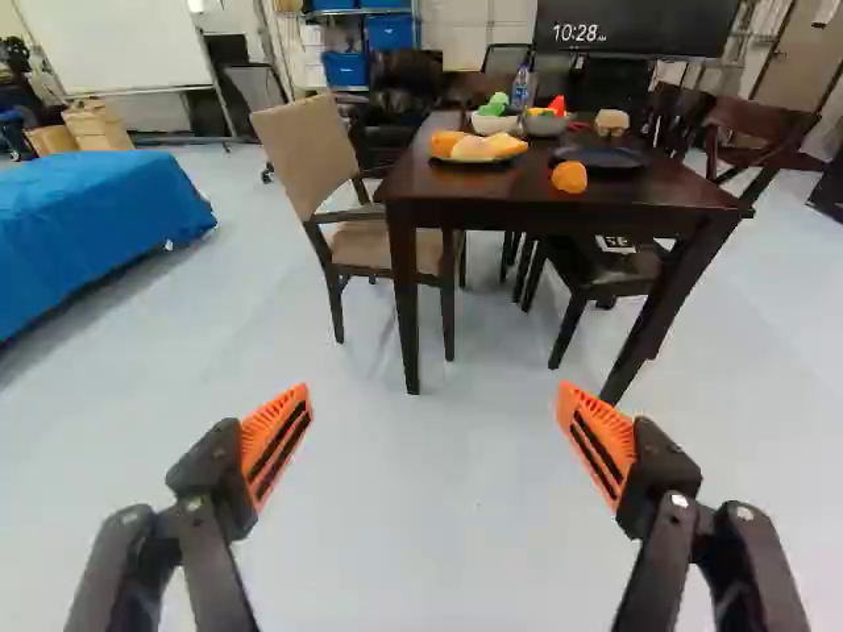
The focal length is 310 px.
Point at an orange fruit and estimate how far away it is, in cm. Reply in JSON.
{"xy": [569, 175], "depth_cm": 66.5}
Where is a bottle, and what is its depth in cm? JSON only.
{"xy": [519, 90], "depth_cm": 104.3}
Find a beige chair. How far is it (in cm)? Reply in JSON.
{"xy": [306, 156], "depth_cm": 90.7}
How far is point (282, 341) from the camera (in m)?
1.379
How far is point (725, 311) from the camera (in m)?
1.508
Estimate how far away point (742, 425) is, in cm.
104.7
